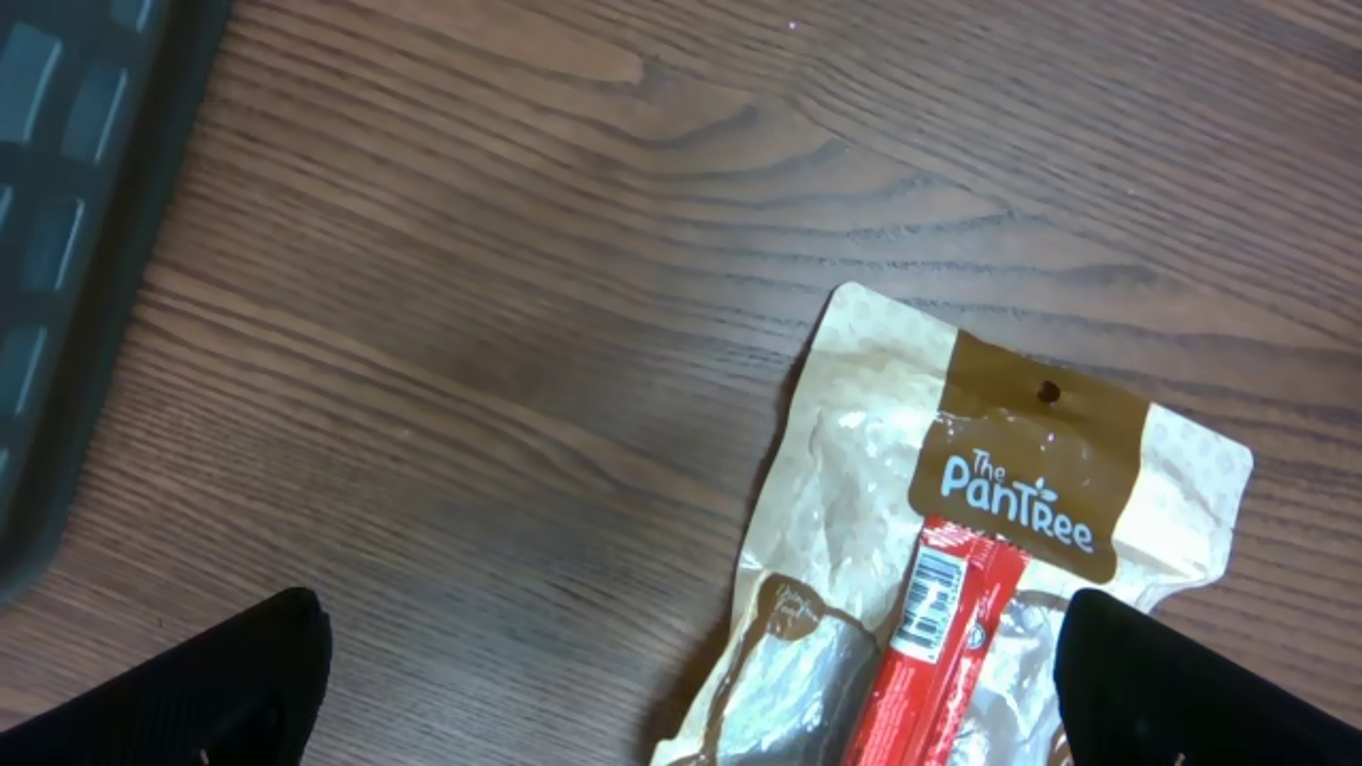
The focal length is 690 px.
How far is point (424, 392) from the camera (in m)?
0.236
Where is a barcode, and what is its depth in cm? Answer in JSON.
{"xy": [939, 571], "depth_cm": 20.9}
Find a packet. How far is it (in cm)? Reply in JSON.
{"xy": [948, 428], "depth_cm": 21.9}
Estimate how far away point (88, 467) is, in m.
0.238
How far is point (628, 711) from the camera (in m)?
0.246
